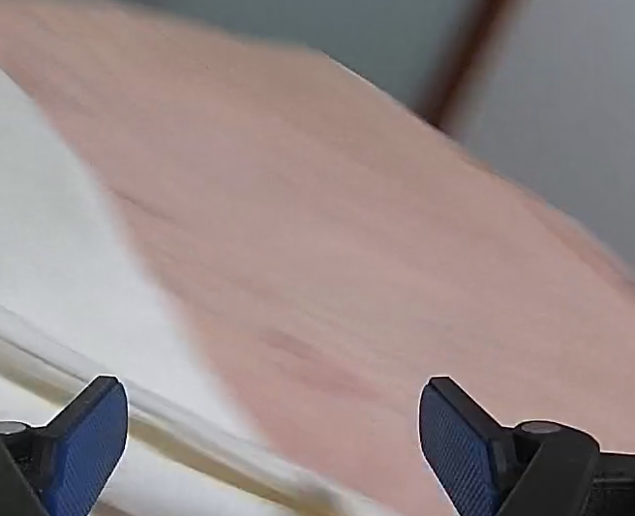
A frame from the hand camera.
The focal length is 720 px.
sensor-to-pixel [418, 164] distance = 0.627 m.
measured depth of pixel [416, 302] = 0.426 m.
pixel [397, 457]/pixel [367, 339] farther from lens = Pixel [367, 339].
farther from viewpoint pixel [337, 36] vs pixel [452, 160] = Pixel [337, 36].
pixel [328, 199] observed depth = 0.486 m.
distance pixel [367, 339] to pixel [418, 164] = 0.289 m.
